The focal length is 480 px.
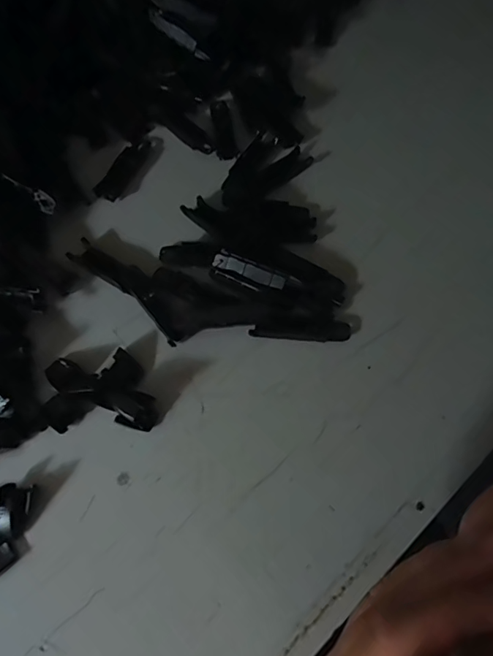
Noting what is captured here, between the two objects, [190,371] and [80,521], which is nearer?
[80,521]

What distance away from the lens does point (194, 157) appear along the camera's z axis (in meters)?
0.388

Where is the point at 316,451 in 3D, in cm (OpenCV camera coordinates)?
(4.2, 7.4, 29.1)

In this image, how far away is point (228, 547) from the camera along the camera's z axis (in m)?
0.269

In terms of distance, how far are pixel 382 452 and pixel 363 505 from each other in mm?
34

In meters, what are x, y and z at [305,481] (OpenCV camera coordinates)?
(0.034, 0.090, 0.283)

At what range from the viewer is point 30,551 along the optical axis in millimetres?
268

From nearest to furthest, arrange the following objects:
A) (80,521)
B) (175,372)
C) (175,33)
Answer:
(80,521), (175,372), (175,33)

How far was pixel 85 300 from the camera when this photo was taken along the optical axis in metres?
0.335

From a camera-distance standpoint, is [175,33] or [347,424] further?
[175,33]

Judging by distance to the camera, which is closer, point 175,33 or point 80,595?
point 80,595

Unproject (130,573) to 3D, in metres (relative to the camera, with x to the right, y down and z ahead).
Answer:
(-0.063, 0.134, 0.263)

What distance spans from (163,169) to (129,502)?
0.253 m

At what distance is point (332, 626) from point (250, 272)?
207 mm

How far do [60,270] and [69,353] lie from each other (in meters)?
0.062

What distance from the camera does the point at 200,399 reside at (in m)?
0.304

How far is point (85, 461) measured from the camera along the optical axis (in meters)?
0.288

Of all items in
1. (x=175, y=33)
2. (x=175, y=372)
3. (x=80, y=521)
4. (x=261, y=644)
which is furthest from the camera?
(x=175, y=33)

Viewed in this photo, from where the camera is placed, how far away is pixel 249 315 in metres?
0.318

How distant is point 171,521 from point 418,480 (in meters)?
0.145

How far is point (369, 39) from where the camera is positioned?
0.477 metres

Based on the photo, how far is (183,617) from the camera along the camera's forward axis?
0.835 ft
